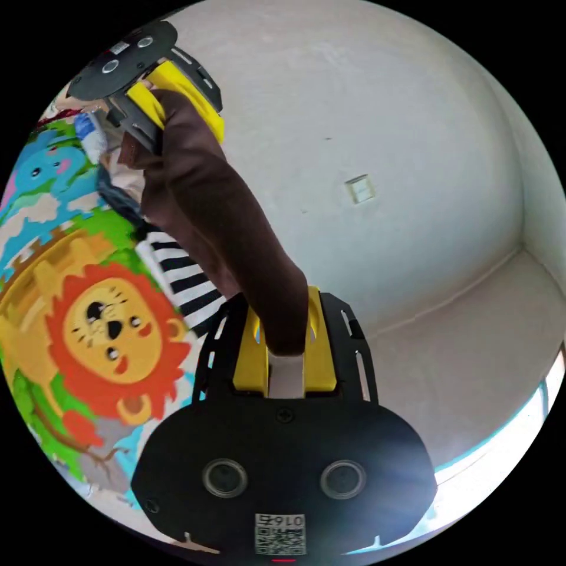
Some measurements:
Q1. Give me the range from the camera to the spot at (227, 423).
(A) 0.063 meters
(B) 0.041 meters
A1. B

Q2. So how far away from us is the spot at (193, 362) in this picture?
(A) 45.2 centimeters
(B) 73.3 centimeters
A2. A

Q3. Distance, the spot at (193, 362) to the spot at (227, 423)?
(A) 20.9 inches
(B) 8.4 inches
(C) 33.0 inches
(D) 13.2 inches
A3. A

